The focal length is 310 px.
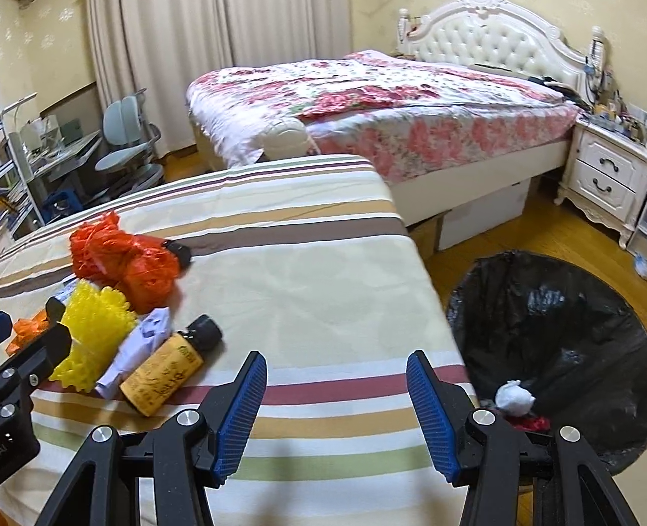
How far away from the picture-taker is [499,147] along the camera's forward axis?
3.058 feet

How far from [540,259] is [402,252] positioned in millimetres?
218

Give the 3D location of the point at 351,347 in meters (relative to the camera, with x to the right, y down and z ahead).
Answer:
(0.016, 0.048, 0.168)

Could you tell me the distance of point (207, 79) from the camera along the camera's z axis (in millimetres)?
1546

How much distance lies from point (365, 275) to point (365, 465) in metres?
0.128

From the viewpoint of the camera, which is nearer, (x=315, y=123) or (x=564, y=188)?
(x=315, y=123)

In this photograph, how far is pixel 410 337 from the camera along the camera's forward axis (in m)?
0.170

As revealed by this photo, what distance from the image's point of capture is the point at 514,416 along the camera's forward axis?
27.5 centimetres

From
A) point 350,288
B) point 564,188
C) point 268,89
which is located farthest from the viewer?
point 564,188

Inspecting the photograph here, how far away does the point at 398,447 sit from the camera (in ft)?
0.398

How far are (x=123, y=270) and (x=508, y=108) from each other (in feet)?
3.984

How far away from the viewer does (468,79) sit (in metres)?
1.225

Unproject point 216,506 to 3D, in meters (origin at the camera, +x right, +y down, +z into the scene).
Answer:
(-0.051, 0.109, 0.101)

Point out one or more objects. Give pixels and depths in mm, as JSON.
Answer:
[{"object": "amber bottle", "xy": [167, 371], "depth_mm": 142}, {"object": "white wad", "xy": [514, 396], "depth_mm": 276}, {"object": "black-lined bin", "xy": [561, 329], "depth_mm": 290}]

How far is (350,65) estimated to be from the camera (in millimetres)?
1917

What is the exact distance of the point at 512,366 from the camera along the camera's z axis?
1.031 ft

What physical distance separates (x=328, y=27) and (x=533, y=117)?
2.486m

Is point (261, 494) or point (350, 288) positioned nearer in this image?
point (261, 494)
